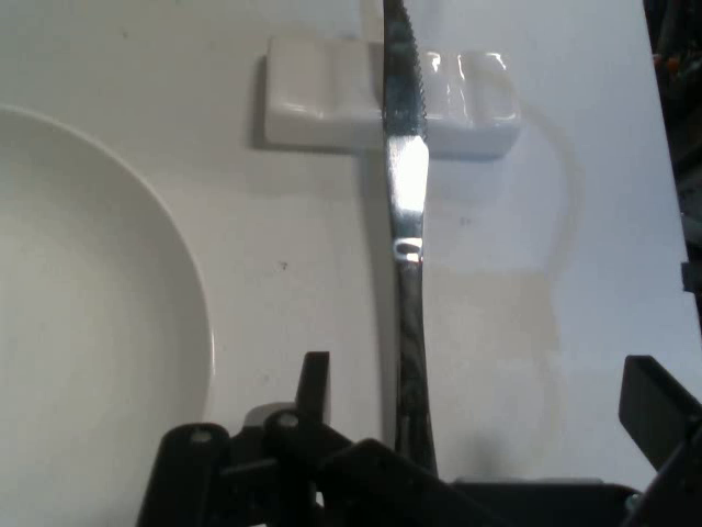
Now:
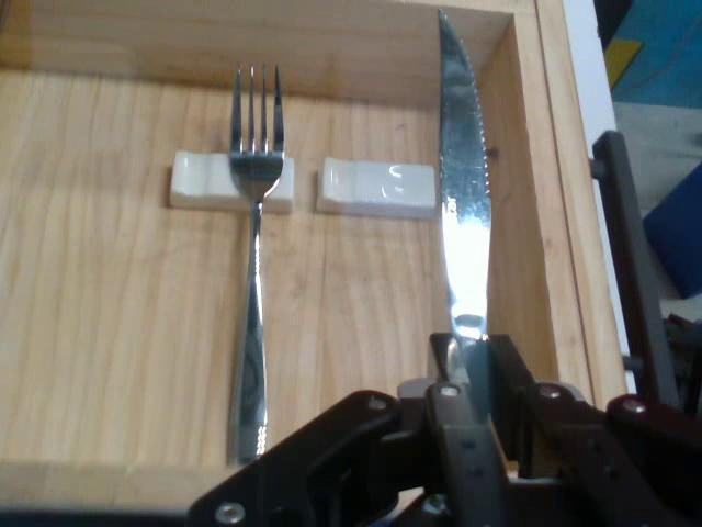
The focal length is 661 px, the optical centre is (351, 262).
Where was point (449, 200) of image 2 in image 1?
moved
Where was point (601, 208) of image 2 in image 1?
out of view
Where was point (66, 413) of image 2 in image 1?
out of view
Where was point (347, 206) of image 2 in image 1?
out of view
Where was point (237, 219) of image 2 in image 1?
out of view
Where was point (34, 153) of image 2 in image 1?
out of view
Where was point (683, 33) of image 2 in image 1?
out of view
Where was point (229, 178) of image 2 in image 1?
out of view
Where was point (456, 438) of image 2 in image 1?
on the gripper
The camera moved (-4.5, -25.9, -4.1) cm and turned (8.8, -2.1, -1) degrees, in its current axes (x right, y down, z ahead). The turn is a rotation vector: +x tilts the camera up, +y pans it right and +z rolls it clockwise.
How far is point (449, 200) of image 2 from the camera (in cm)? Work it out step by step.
Match in image 1: it moved, so can't triangulate
Depth by eye ≈ 18.9 cm
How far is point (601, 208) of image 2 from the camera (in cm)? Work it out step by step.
Match in image 1: out of view, so can't triangulate
Depth by eye ≈ 41.3 cm
